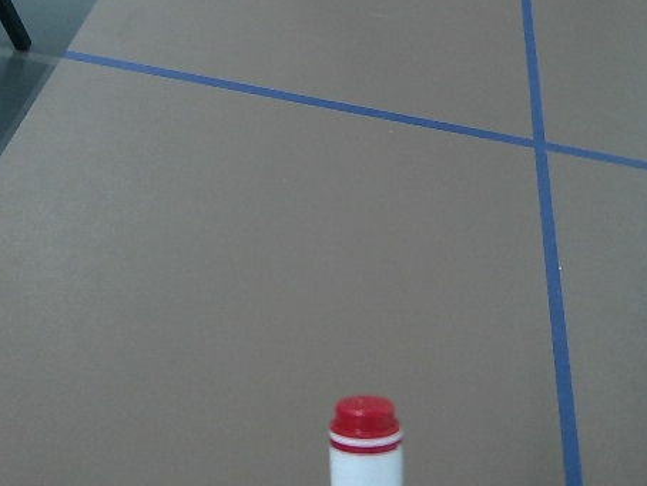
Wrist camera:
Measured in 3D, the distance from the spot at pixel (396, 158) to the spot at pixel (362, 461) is 38.8 centimetres.
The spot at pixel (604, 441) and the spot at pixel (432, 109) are 29.3 centimetres apart.
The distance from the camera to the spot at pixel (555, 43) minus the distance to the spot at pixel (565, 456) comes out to 25.2 centimetres.
